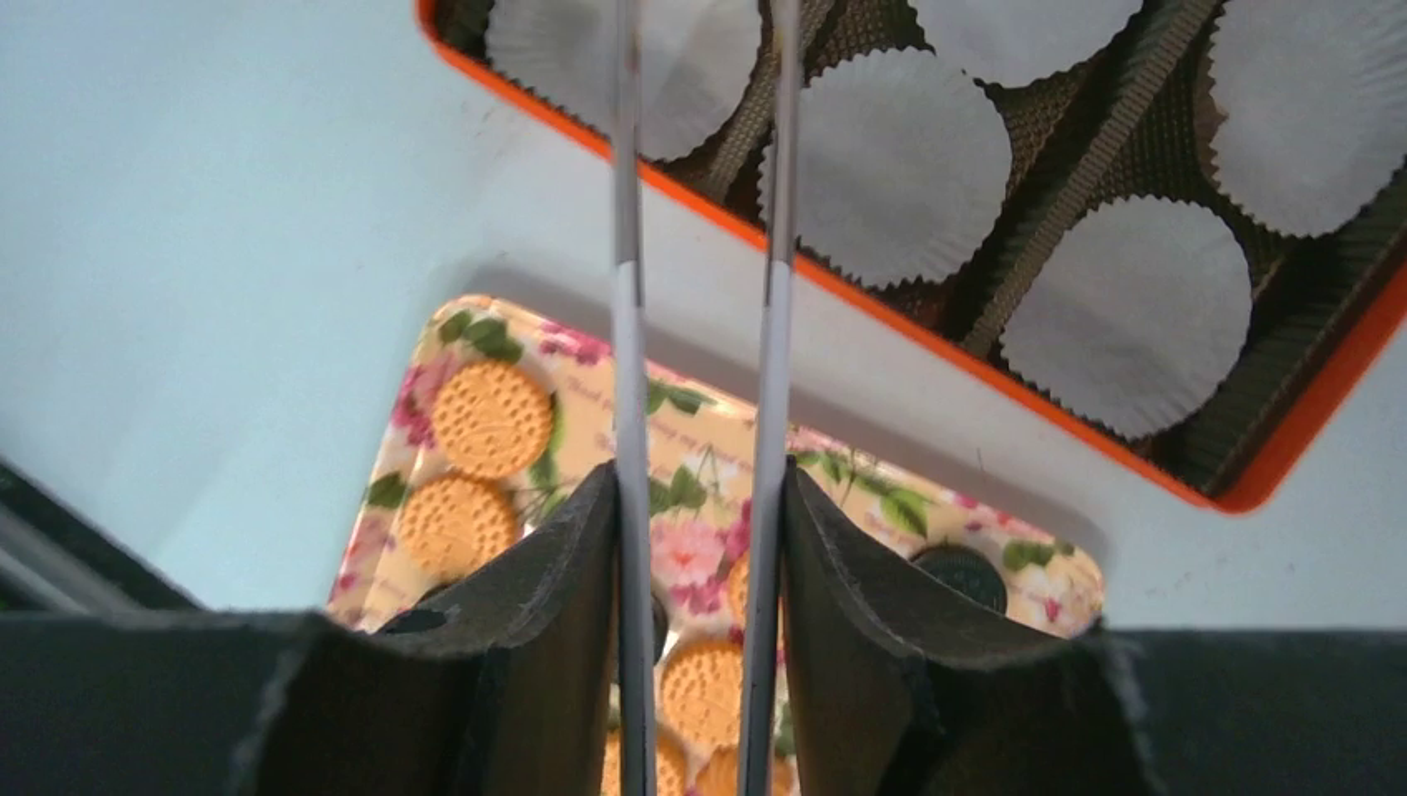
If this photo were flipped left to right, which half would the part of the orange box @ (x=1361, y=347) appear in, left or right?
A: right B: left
B: left
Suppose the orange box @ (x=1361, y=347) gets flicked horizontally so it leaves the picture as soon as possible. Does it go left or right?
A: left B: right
B: right
